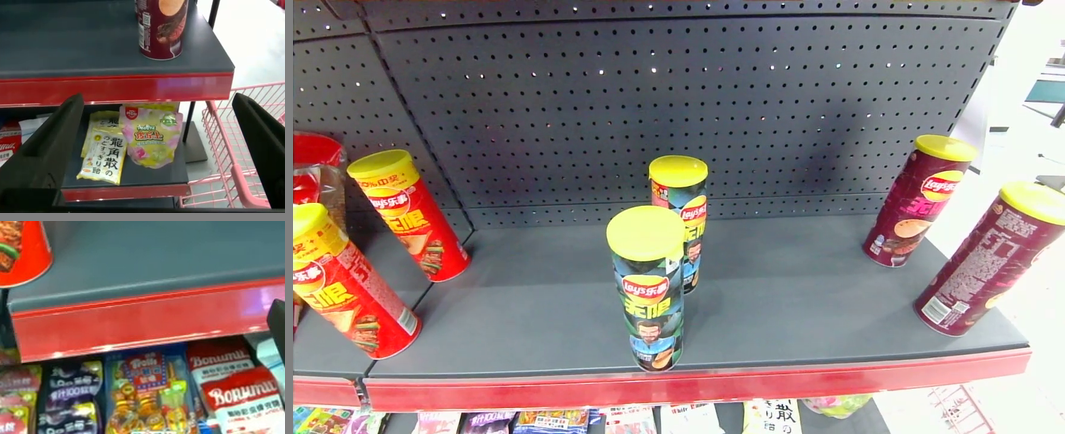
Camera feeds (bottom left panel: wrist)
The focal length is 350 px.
The red-edged grey metal shelf at column 194, row 223 sits 0.323 metres from the camera.
The spot at column 255, row 410 sits 0.600 metres from the camera.
The spot at column 237, row 357 sits 0.686 metres from the camera.
The spot at column 260, row 393 sits 0.614 metres from the camera.
The spot at column 177, row 282 sits 0.261 metres from the camera.
The spot at column 274, row 240 sits 0.296 metres from the camera.
For the spot at column 64, row 414 versus the spot at column 174, row 331, closer to the camera is the spot at column 174, row 331.
The real-world distance between the red-edged grey metal shelf at column 194, row 223 and the spot at column 237, row 357 is approximately 0.414 metres.
